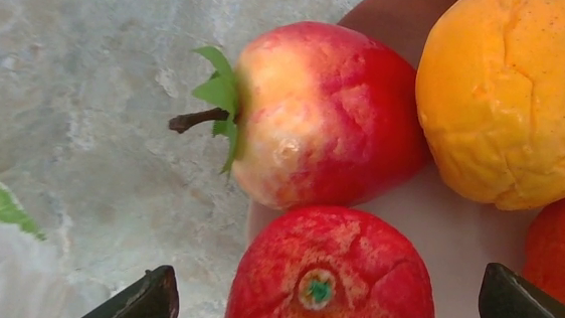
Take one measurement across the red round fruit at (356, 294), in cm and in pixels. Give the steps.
Real span: about 4.8 cm
Edges: (229, 294), (431, 294)
Span in pixels = 431 - 229 = 202 px
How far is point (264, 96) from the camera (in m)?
0.106
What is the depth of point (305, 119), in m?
0.102
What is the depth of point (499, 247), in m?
0.142
